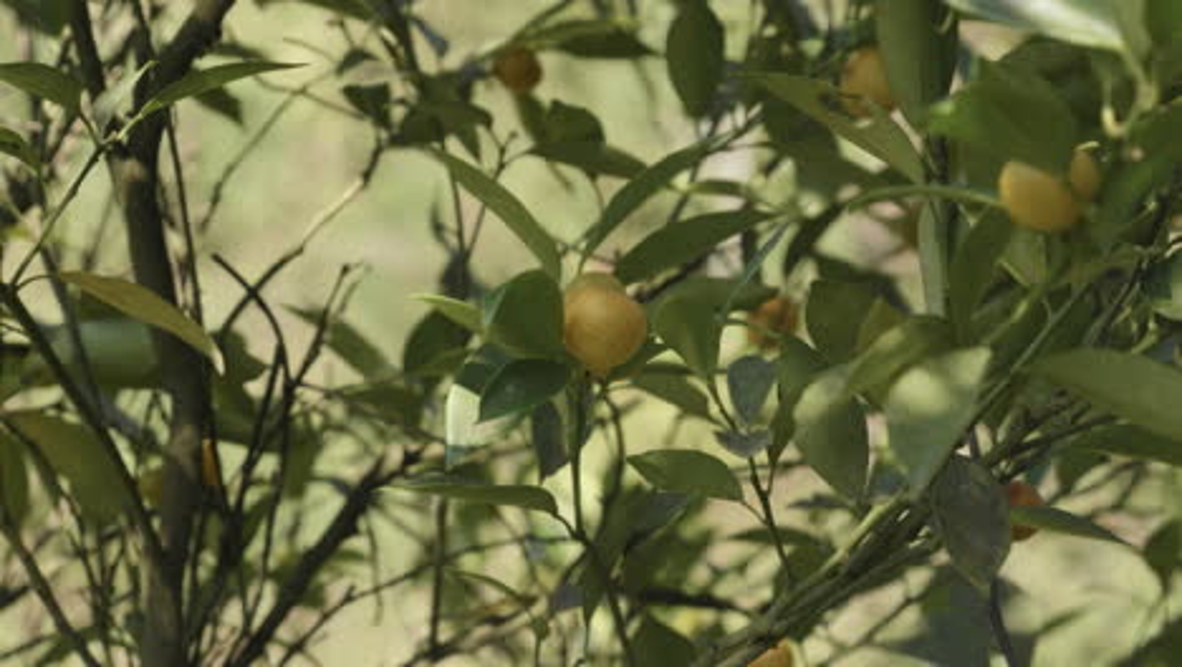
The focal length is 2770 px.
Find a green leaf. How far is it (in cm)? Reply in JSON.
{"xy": [842, 125], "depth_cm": 101.8}
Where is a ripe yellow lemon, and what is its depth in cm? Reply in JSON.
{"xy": [602, 322], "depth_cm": 103.5}
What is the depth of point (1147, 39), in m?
0.882
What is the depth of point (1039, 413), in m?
1.042
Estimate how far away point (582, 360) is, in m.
1.045
